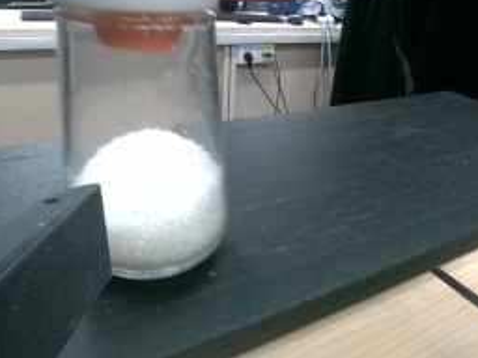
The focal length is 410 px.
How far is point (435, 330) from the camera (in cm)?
42.8
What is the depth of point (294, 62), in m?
1.822
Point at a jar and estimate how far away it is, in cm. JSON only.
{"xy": [135, 36], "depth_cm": 12.3}
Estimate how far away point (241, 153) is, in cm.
27.7
